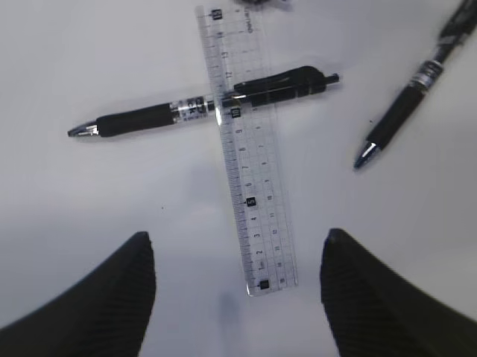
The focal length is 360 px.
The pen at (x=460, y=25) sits 18.6 cm from the gripper's fingertips.
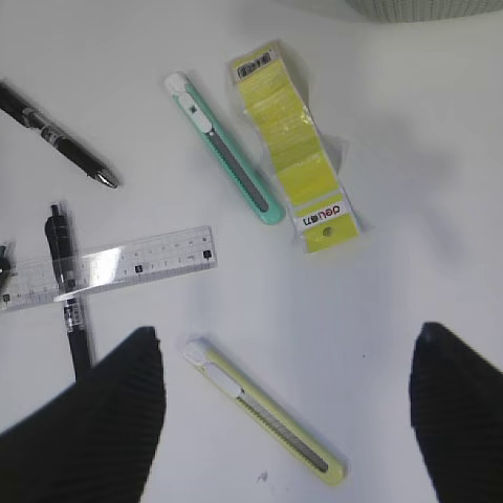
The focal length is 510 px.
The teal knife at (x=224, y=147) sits 24.9 cm from the gripper's fingertips.
